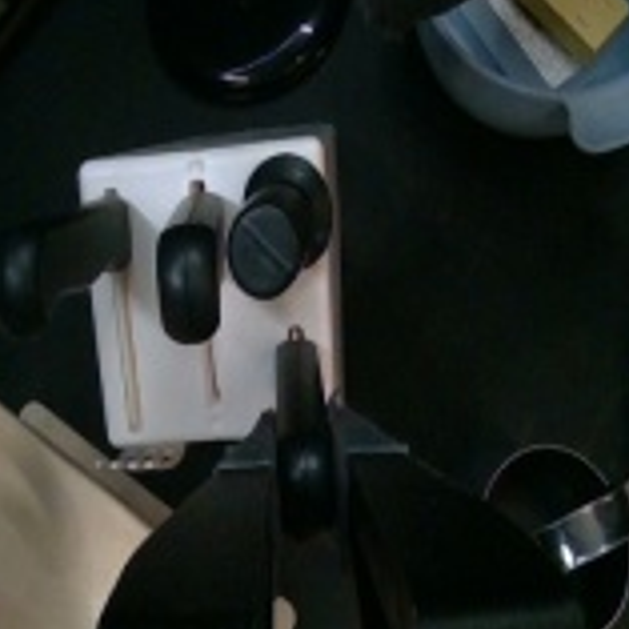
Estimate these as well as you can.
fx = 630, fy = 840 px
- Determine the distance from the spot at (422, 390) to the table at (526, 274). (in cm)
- 6.5 cm
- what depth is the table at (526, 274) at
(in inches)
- 11.9 in
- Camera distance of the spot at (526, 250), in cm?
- 30.5 cm
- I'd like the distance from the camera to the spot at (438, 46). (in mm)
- 280 mm
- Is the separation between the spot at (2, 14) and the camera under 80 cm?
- yes
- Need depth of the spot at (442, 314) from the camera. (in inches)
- 11.8 in
